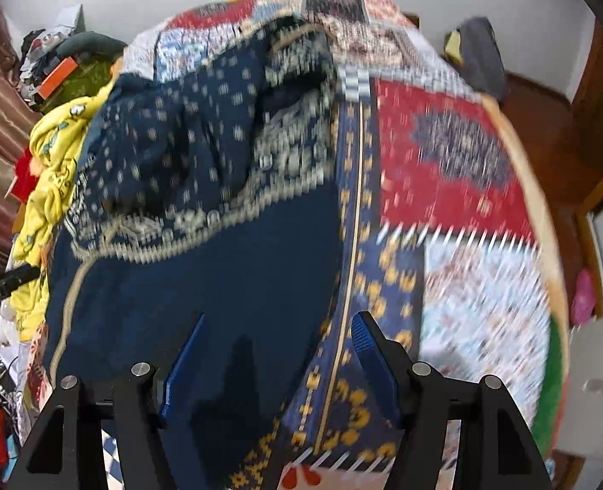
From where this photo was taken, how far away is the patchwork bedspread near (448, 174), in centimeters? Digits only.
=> 18.8
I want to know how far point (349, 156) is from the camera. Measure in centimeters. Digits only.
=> 21.6
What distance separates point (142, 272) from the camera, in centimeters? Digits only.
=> 18.2
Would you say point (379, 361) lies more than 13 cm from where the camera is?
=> no
